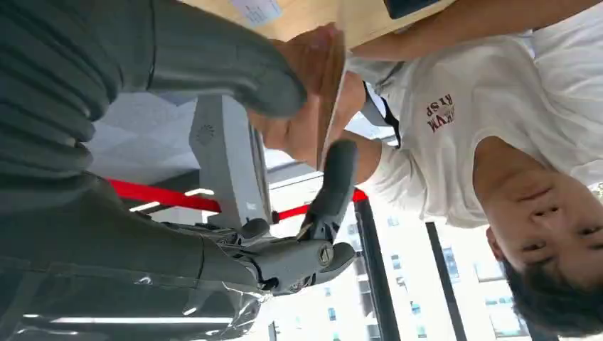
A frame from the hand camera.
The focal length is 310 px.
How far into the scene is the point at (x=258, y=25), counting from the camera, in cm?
49.0 cm or so.
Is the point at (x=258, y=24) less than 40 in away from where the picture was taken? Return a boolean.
True
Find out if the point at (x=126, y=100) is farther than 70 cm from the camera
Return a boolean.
True
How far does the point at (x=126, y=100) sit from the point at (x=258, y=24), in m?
1.564 m
